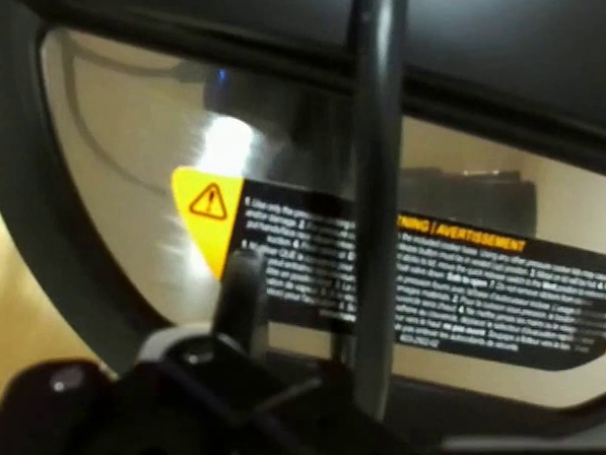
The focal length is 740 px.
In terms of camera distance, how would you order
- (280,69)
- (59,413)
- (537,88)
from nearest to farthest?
(59,413) → (537,88) → (280,69)

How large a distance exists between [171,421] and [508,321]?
0.375 ft

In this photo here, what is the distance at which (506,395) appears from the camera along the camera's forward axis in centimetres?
20.8

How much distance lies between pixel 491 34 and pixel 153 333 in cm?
11.3

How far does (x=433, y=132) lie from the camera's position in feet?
0.598

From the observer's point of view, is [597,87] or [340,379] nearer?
[597,87]

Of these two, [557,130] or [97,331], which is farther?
[97,331]

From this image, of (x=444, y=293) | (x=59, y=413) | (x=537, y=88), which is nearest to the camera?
(x=59, y=413)

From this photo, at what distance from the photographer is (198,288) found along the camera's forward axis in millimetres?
192

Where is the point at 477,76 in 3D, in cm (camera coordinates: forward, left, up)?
(13.5, -3.2, 2.8)

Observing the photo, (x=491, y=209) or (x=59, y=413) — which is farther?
(x=491, y=209)

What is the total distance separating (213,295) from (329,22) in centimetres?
8.4

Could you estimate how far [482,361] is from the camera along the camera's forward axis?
7.96 inches

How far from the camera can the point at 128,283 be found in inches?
7.57

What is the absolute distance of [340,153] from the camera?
7.20 inches

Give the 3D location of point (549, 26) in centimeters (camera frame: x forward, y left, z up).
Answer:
(13.4, -4.5, 3.7)

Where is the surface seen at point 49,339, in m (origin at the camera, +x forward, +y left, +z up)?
(0.457, 0.152, -0.067)

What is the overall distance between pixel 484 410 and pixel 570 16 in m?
0.117

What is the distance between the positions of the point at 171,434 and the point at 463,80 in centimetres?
7.9

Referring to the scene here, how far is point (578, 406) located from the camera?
0.212m

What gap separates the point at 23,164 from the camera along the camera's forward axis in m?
0.186

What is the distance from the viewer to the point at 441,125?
18.1 centimetres
